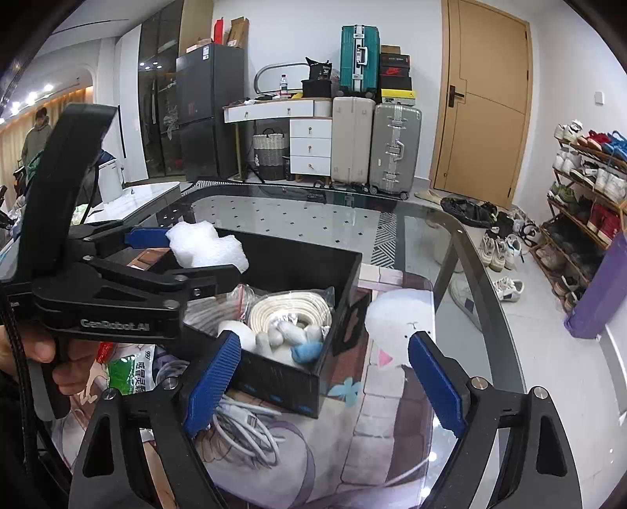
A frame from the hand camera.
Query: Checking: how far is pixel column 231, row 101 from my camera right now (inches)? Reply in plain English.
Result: Seen from the camera, pixel column 231, row 101 lies at a depth of 68.9 inches.
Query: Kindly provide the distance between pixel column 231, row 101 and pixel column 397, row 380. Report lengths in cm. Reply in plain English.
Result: Measured point to point, pixel column 231, row 101 and pixel column 397, row 380 are 250.8 centimeters apart.
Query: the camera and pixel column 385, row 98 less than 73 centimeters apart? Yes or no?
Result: no
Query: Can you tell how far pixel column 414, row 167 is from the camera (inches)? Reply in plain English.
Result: In camera coordinates, pixel column 414, row 167 has a depth of 62.4 inches.
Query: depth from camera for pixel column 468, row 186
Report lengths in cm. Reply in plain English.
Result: The distance between the lens and pixel column 468, row 186 is 194.1 centimeters.
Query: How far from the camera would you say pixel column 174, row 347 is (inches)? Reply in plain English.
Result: Seen from the camera, pixel column 174, row 347 lies at a depth of 6.6 inches.
